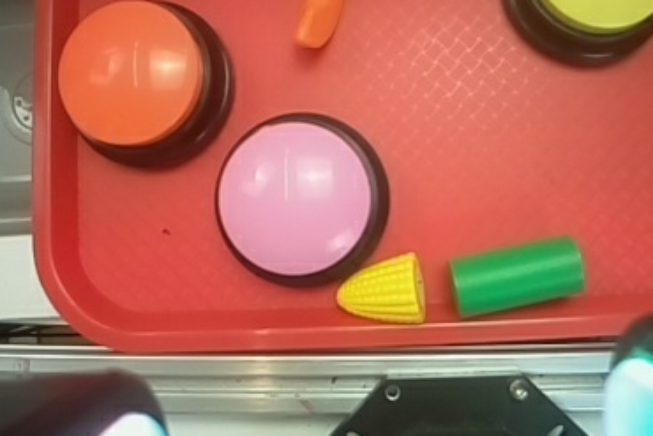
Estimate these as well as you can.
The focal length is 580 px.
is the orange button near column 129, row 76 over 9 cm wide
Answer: no
